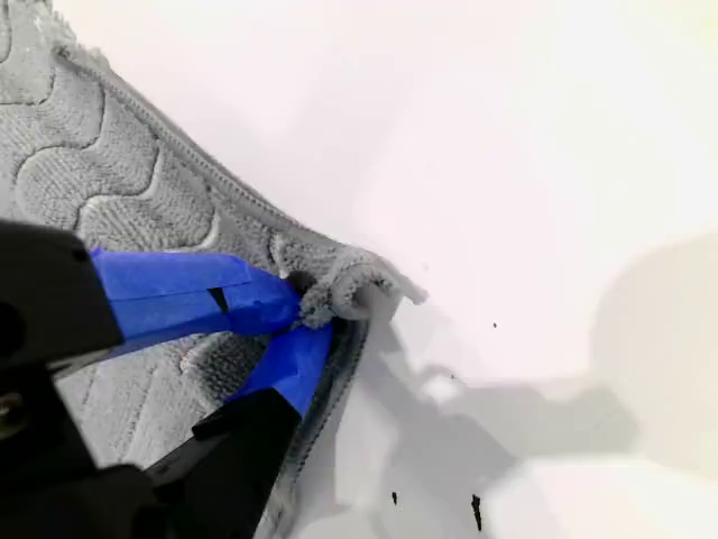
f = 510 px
the spot at (592, 480) camera distance (inches): 4
camera-to-spot at (486, 505) distance (inches): 5
depth to the spot at (522, 346) (inches): 4
depth offset the spot at (374, 457) relative to the spot at (623, 414) (inches): 1
Distance (the spot at (623, 414), the spot at (374, 457)) (inches): 2
Distance (the spot at (592, 480), the spot at (486, 505)) (inches): 1
the spot at (416, 423) depth (inches): 5
